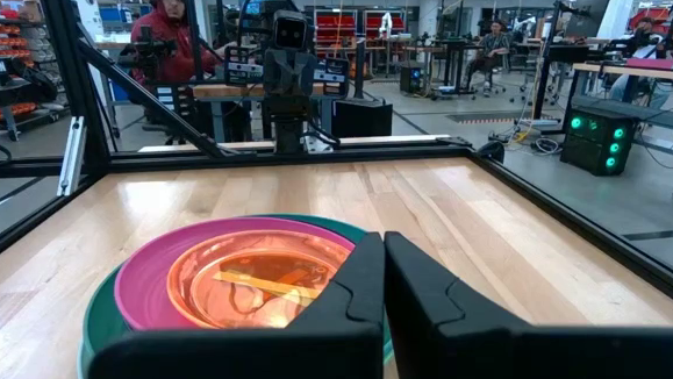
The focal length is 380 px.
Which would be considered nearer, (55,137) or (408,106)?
(55,137)

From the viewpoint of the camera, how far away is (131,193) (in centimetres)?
61.9

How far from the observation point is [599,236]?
442mm

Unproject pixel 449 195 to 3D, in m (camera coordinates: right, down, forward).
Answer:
(0.179, 0.010, 0.595)

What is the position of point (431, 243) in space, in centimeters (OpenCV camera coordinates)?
(11.6, 6.6, 45.5)

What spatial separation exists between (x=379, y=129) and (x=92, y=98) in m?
1.99

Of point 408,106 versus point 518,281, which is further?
point 408,106

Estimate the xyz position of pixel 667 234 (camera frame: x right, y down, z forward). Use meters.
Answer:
(1.964, 0.265, 2.169)

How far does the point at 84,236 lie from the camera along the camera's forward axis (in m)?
0.48

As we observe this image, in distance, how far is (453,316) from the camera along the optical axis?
6.1cm

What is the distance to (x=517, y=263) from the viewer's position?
0.41 meters

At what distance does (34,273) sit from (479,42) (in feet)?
17.41

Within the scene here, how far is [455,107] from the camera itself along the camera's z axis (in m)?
4.79

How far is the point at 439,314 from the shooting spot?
0.06 meters

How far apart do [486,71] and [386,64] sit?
129.9 cm

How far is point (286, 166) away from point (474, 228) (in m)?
0.38

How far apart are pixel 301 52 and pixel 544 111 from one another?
4.67 meters

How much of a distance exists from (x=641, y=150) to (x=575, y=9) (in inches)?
57.68

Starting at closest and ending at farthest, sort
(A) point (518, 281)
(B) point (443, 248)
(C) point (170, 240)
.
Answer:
(C) point (170, 240), (A) point (518, 281), (B) point (443, 248)

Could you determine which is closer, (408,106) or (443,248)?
(443,248)

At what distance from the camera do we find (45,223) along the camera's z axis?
0.52 meters

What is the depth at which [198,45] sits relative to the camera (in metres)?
1.88

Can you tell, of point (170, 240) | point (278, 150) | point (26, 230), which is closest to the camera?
point (170, 240)
